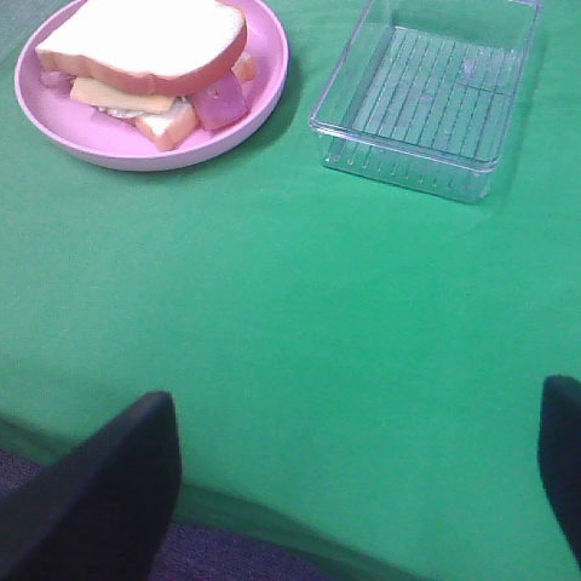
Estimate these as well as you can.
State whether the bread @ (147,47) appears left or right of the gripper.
The bread @ (147,47) lies to the gripper's left.

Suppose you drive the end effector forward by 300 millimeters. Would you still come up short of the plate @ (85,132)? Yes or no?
Yes

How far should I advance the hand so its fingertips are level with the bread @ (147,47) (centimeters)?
Only counting the approach direction, the bread @ (147,47) is forward of the fingertip plane by 37.0 centimeters.

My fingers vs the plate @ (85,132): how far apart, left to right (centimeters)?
The lateral offset of the plate @ (85,132) from the gripper fingertips is 19.1 centimeters to the left.

